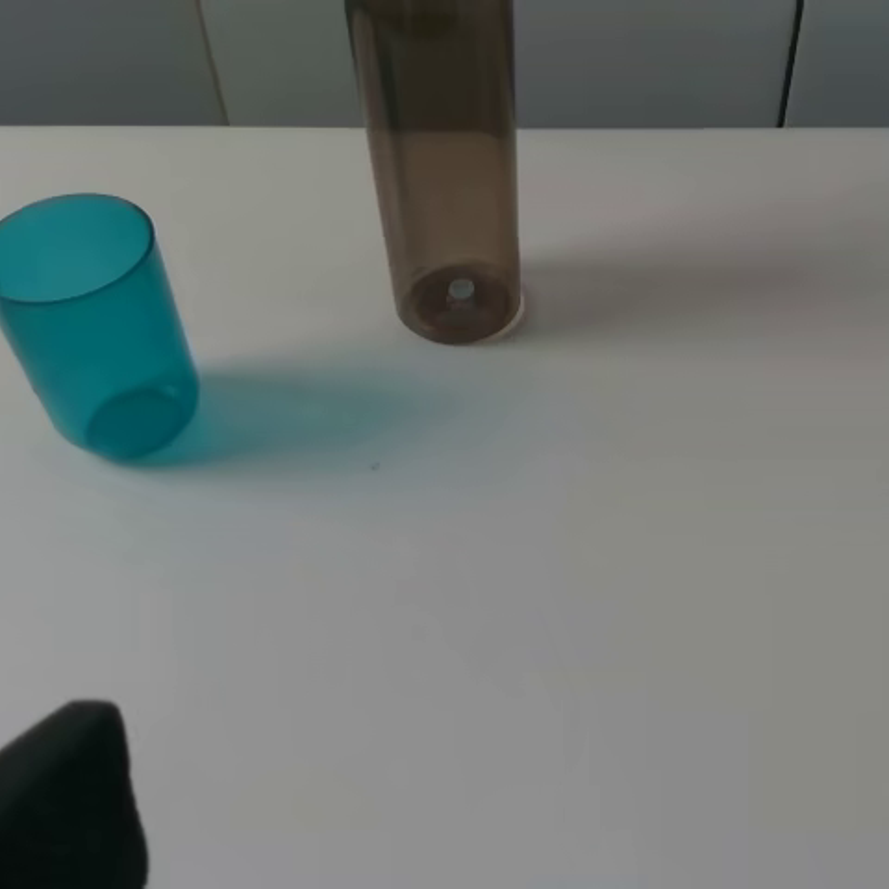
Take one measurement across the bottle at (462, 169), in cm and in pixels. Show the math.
Real span ≈ 6.1 cm
Edges: (373, 173), (515, 168)
Span in the image = √((515 − 373)² + (173 − 168)²) = 142 px
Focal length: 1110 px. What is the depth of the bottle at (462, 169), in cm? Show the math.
Distance from the camera = focal length × real span / span in the image = 1110 × 6.1 / 142 = 47.7 cm
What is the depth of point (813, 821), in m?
0.374
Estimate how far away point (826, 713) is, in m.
0.400
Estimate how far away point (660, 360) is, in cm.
52.6
